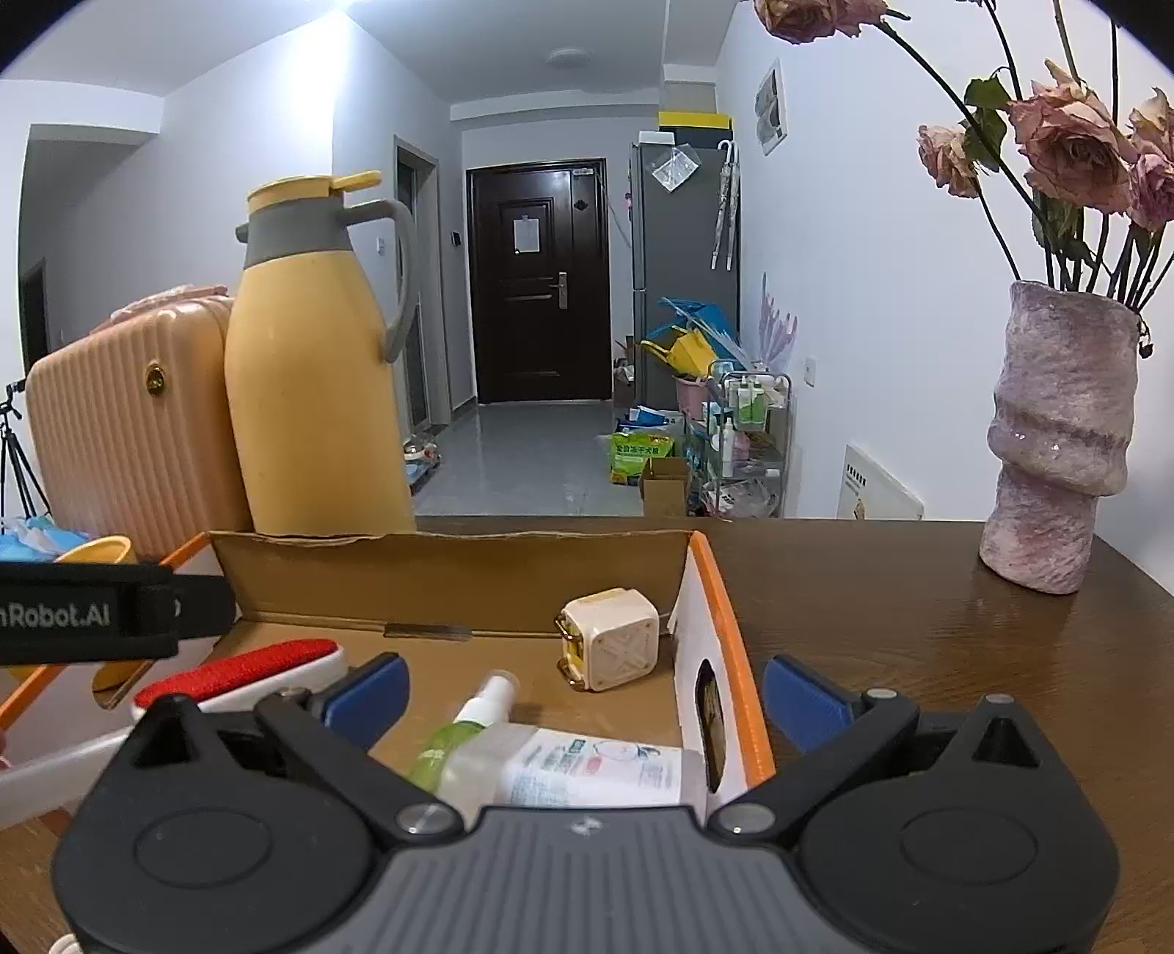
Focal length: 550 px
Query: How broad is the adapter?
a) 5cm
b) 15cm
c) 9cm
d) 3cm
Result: a
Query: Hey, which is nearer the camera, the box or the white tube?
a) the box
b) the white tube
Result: b
